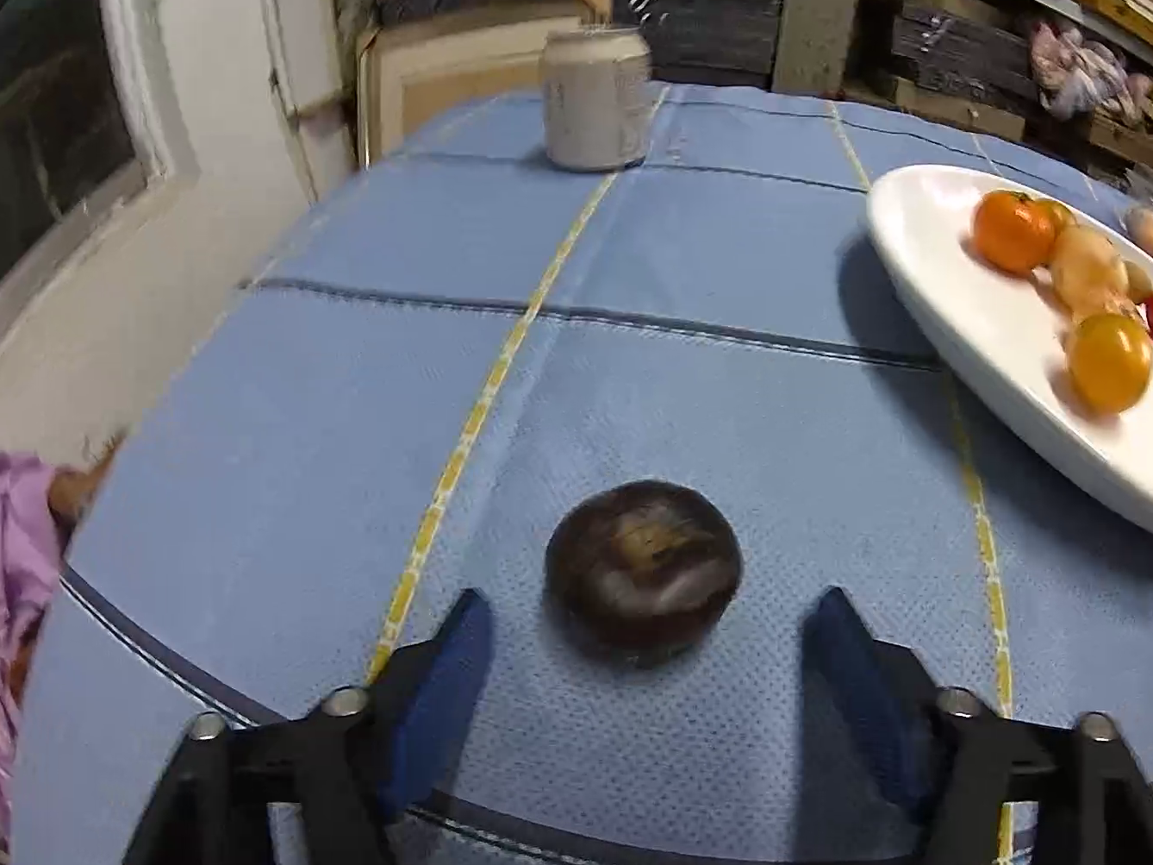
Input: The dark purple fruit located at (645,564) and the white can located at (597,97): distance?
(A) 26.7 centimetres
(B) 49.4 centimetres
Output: (A)
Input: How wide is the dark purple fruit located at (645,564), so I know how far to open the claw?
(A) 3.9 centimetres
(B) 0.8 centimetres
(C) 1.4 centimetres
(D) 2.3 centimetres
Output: (A)
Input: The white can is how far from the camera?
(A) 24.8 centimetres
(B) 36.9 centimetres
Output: (A)
